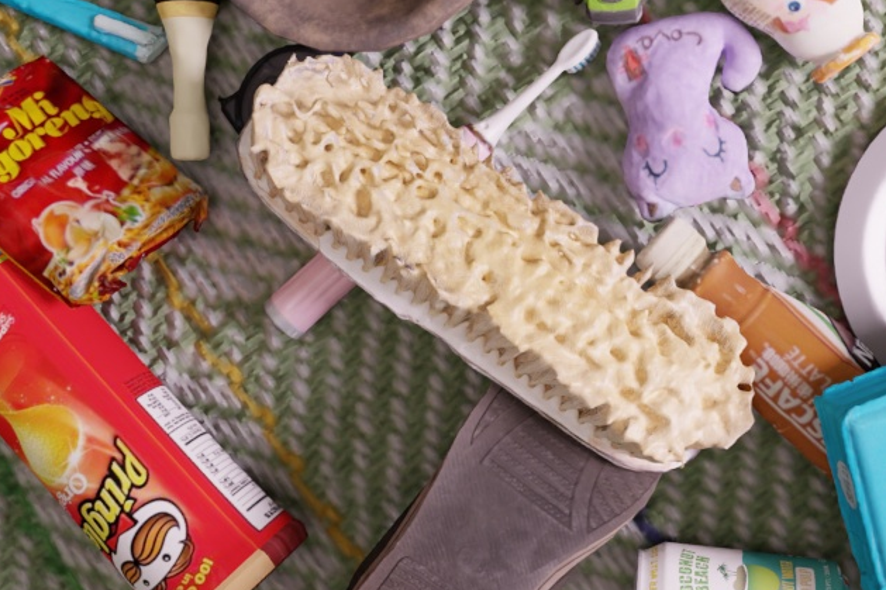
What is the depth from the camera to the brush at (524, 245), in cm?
60.4
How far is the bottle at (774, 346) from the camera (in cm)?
62.9
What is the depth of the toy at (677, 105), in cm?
64.4
